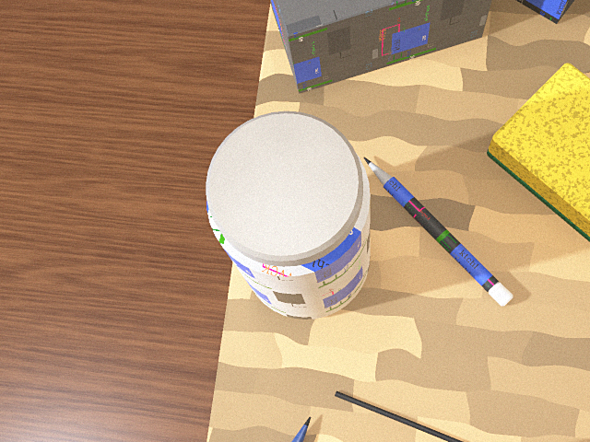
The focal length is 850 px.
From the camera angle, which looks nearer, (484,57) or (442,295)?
(442,295)

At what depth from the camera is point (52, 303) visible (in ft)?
4.258

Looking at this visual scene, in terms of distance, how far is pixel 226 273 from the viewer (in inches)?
50.68

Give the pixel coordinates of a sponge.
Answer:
[584,161]

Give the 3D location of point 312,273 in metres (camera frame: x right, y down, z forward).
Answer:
(0.008, 0.023, 0.383)

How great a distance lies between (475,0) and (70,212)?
96.4cm

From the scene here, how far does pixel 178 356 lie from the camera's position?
1.260 meters

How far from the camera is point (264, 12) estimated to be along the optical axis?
1400 mm

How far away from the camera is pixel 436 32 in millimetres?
520

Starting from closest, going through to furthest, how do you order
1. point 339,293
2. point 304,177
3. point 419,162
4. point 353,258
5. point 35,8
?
point 304,177 < point 353,258 < point 339,293 < point 419,162 < point 35,8

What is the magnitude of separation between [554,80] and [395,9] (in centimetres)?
10.5

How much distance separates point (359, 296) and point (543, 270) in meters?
0.108

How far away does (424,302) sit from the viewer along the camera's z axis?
1.654 ft

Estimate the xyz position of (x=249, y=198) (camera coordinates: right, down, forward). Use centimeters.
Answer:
(-2.0, -1.0, 37.3)

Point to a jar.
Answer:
(292, 212)

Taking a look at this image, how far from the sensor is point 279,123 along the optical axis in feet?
1.249

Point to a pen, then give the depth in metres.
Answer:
(442, 236), 0.505 metres

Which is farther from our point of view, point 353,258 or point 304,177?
point 353,258

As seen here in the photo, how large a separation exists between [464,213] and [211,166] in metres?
0.197

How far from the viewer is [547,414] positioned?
0.482 meters
